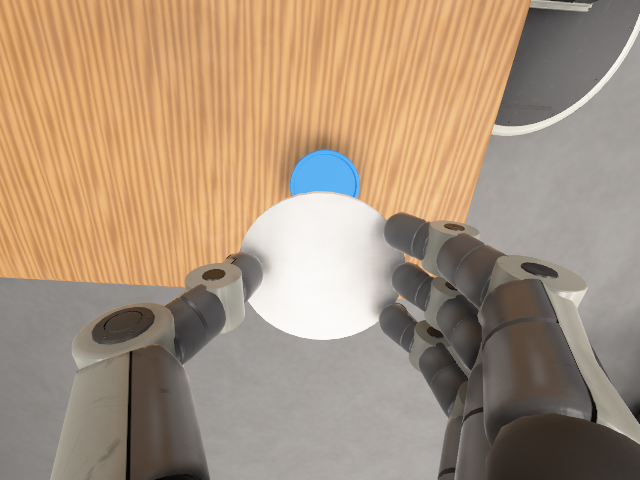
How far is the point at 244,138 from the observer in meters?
0.417

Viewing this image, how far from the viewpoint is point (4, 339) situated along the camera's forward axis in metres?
1.556

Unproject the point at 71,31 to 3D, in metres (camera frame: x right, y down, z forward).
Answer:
(-0.342, -0.287, 0.363)

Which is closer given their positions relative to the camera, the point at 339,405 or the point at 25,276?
the point at 25,276

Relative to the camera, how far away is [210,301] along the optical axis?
11.3 cm

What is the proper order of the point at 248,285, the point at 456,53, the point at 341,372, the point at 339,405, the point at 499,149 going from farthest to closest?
the point at 339,405 > the point at 341,372 > the point at 499,149 > the point at 456,53 > the point at 248,285

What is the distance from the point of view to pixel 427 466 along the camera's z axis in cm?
206.0

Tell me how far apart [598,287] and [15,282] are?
10.138 feet

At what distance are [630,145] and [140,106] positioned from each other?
5.738 feet

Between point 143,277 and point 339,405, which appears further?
point 339,405

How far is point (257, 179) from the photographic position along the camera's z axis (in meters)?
0.443

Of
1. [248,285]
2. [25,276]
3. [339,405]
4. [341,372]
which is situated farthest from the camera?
[339,405]

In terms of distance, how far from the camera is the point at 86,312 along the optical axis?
4.840 ft

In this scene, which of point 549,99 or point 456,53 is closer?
point 456,53

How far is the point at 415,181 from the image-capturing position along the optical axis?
44.3 centimetres

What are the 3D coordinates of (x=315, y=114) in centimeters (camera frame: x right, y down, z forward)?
(-0.7, -19.2, 40.3)

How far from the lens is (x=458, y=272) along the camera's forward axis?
0.335 ft

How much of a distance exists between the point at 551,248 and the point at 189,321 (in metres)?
1.699

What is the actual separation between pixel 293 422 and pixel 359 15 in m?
2.193

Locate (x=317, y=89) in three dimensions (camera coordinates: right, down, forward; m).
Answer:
(-0.004, -0.222, 0.390)

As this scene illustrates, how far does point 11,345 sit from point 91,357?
2396 mm

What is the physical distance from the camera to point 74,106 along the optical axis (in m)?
0.400

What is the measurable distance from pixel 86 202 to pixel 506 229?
1.534 m
